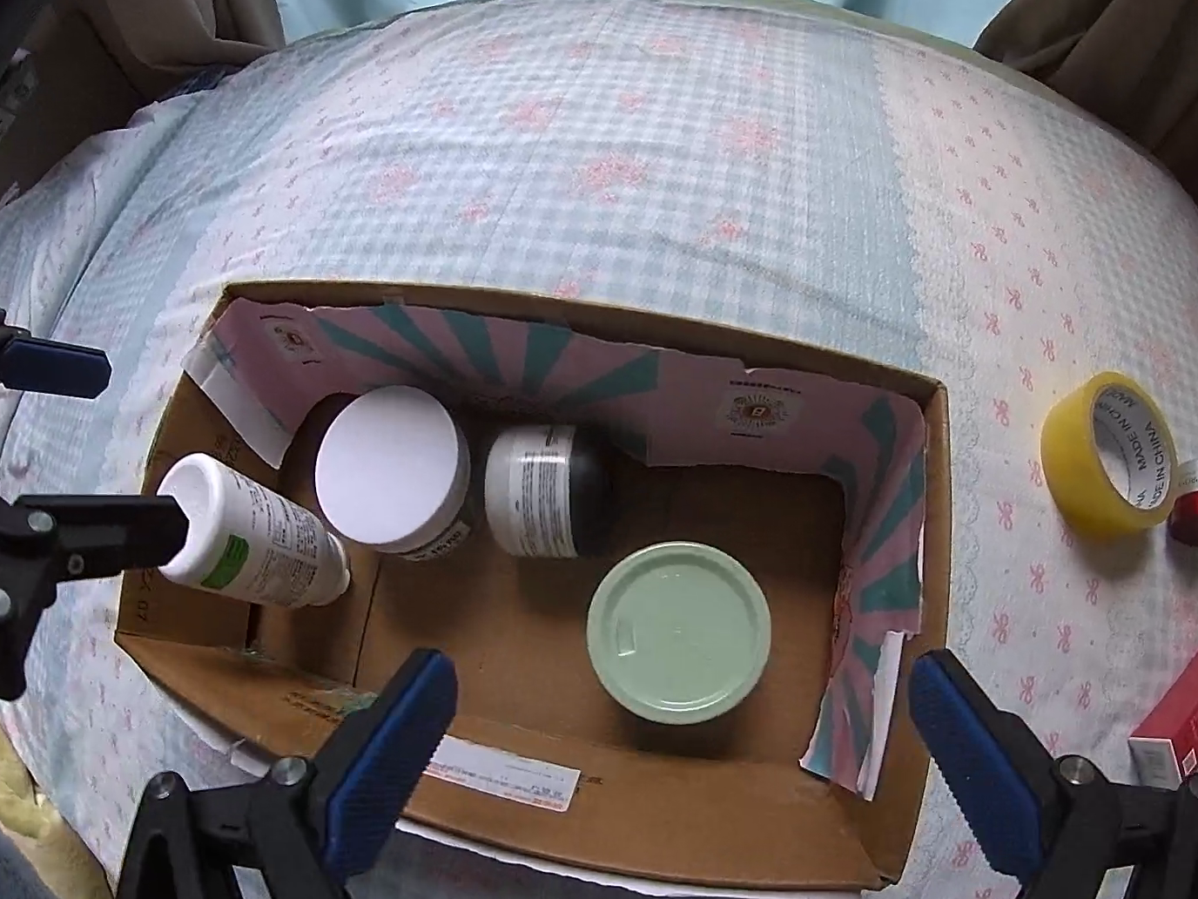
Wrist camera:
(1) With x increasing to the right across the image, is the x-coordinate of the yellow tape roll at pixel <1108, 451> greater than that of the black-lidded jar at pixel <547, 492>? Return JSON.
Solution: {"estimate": "yes"}
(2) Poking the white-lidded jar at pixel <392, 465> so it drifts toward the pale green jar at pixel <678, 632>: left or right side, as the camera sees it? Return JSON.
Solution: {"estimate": "left"}
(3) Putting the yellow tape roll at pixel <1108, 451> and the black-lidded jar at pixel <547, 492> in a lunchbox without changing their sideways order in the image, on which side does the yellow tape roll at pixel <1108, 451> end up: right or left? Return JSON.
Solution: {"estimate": "right"}
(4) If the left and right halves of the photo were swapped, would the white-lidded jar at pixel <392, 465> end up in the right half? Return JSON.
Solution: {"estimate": "yes"}
